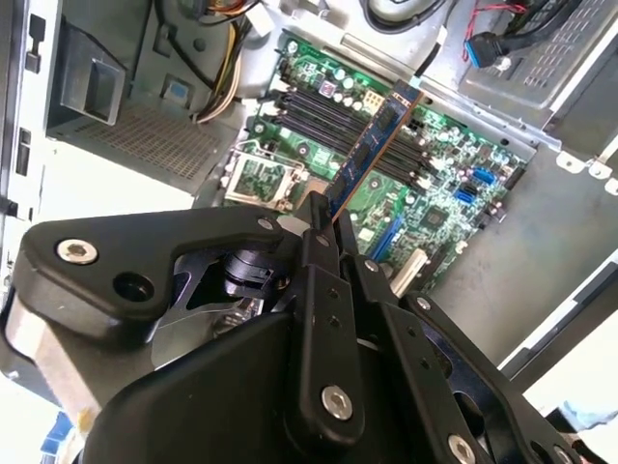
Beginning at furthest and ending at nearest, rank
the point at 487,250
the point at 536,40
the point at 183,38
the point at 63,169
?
the point at 487,250 → the point at 183,38 → the point at 536,40 → the point at 63,169

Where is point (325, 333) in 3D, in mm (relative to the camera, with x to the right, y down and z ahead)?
(4, 21, 79)

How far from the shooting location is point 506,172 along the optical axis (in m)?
0.353

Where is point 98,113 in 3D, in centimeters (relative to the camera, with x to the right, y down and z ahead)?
(-10.8, -6.1, 19.6)

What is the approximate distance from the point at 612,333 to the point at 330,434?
0.892 ft

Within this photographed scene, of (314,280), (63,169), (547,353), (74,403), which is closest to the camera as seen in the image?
(74,403)

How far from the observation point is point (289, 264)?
0.117 m

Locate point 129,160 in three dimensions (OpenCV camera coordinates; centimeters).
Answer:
(-10.2, -4.0, 21.7)

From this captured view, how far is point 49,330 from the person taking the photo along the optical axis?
2.54 inches

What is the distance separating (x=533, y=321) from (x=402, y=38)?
24.7cm

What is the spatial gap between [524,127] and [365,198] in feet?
0.529

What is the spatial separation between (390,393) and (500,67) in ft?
0.839

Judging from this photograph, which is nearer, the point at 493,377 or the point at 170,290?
the point at 170,290

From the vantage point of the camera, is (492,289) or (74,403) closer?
(74,403)

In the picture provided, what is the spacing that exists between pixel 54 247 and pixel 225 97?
28.0 centimetres

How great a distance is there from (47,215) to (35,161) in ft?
0.123

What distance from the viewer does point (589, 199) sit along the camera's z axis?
28.0cm

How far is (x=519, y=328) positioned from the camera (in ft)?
0.966

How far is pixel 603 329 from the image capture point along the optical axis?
0.241m

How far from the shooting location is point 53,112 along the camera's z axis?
196 millimetres

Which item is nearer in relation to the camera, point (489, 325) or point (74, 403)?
point (74, 403)

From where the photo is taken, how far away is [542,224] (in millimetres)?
313

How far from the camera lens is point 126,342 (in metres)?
0.067
